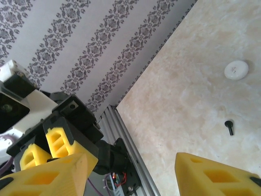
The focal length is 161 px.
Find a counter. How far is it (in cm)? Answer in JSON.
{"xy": [196, 102], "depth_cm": 43.9}
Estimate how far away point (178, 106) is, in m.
0.479
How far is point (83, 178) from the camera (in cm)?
8.8
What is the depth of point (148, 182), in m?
0.451
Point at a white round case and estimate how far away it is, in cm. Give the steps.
Location: (236, 69)
Edges: (236, 60), (236, 80)
Apparent span = 80 - 60 = 20 px
Real span ≈ 4.9 cm
Distance = focal length · real span / apparent span = 161 · 4.9 / 20 = 39.4 cm
